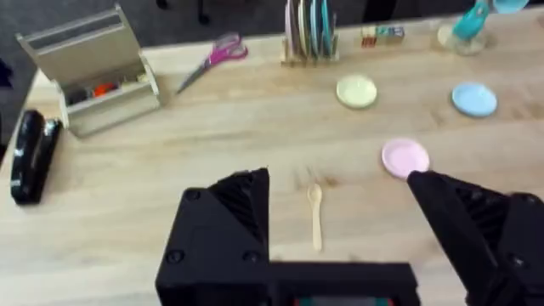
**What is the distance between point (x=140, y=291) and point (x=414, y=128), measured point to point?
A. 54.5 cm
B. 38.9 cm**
A

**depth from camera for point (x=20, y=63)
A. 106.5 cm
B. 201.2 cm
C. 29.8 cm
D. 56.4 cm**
B

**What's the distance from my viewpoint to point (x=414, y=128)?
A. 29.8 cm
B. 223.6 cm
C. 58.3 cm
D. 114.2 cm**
C

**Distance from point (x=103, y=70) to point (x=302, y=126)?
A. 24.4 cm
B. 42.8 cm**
B

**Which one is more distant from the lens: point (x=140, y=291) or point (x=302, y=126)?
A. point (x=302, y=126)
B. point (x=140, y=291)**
A

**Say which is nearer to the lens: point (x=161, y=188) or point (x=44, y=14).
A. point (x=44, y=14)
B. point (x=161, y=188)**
B

